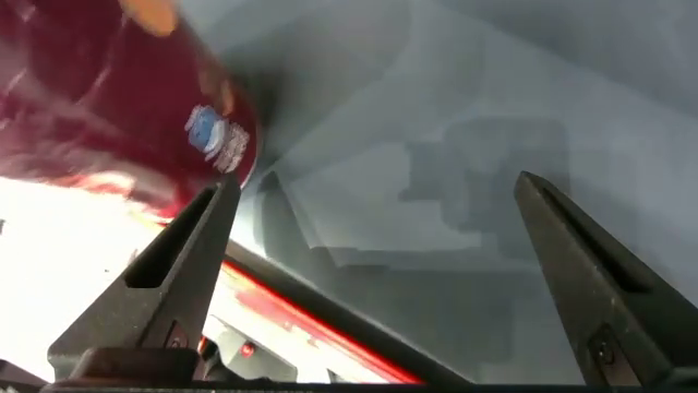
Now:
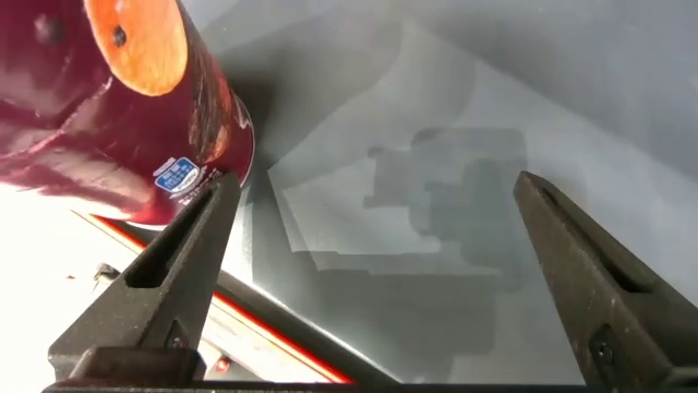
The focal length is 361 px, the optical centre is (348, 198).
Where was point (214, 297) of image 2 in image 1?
hidden
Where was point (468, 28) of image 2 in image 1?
out of view
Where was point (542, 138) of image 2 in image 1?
[495, 68]
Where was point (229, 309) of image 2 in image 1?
hidden
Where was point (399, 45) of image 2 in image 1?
out of view
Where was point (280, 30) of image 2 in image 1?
out of view
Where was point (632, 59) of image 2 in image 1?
out of view
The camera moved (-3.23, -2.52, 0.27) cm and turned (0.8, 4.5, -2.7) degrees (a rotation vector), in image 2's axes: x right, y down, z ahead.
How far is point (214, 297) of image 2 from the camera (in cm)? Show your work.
Match in image 1: hidden, so can't triangulate
Depth by eye ≈ 13.6 cm
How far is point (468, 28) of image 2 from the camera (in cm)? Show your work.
Match in image 1: out of view, so can't triangulate
Depth by eye ≈ 17.2 cm
